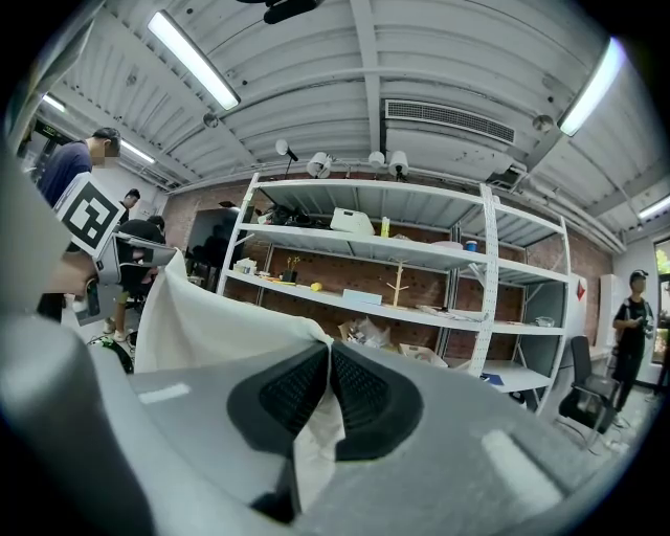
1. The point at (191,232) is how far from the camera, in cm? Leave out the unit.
176
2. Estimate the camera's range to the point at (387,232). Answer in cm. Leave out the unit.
113
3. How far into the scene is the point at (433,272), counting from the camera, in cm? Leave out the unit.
140
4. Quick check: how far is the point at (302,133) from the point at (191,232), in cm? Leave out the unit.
201
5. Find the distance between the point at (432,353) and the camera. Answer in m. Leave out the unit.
0.92
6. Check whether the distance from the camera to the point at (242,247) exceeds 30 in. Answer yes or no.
Yes
